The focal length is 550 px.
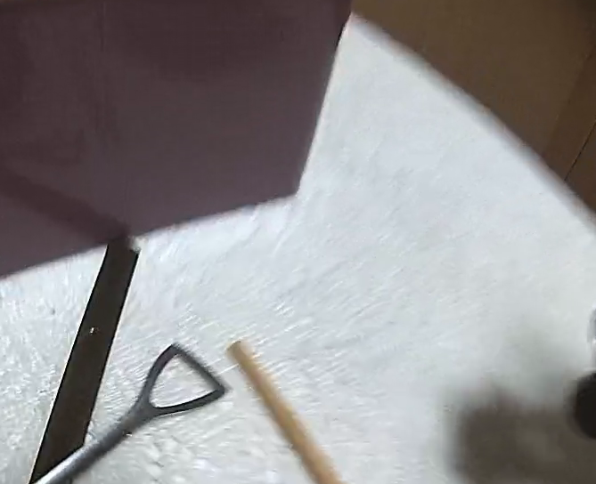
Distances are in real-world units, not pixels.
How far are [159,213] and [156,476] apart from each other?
0.10 metres

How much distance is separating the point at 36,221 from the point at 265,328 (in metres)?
0.09

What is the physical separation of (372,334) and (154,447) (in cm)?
8.6

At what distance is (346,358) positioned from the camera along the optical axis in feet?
0.60

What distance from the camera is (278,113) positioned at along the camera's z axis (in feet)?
0.65

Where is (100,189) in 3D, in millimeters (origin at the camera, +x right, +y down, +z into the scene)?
(-65, -19, 176)

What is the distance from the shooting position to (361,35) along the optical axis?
0.40 metres

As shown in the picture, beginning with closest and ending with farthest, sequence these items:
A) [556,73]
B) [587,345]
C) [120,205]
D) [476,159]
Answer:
[120,205]
[587,345]
[476,159]
[556,73]

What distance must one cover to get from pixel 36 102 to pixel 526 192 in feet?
0.82

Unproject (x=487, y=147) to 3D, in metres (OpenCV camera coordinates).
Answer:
(0.115, -0.060, 0.314)

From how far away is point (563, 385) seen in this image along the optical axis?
196mm

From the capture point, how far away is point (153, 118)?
0.17 m

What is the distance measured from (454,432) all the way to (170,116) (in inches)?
5.45

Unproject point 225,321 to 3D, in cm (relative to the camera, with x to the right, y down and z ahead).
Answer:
(-2.4, 2.7, 18.2)

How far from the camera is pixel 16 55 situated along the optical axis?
0.13 m

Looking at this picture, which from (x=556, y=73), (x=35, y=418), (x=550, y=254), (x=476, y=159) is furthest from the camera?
(x=556, y=73)

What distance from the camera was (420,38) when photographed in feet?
1.81

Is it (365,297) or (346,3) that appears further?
(365,297)

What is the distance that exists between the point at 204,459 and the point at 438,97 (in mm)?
284

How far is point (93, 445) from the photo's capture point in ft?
0.46

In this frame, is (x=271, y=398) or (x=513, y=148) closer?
(x=271, y=398)

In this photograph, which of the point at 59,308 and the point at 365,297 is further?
the point at 365,297

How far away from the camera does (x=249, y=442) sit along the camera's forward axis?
152 mm
